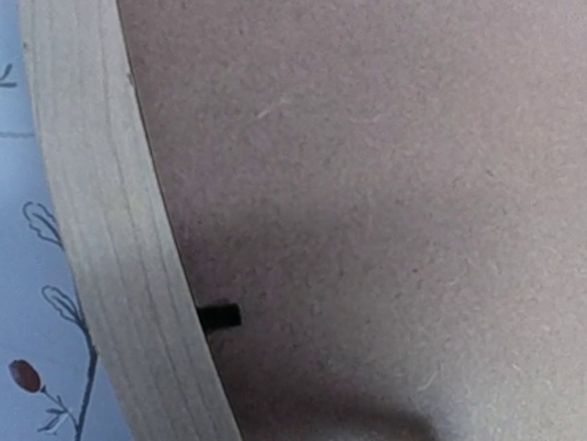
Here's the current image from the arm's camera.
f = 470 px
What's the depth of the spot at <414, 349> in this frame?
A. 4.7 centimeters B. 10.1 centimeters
B
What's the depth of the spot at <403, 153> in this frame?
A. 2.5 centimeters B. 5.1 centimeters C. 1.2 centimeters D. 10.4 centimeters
D
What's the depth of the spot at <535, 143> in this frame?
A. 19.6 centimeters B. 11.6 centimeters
B
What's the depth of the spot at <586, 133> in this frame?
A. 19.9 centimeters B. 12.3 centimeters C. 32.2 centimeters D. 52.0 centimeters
B
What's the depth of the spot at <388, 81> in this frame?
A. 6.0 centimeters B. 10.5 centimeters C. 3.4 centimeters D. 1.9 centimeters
B
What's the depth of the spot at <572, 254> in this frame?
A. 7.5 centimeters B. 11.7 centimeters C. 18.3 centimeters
B
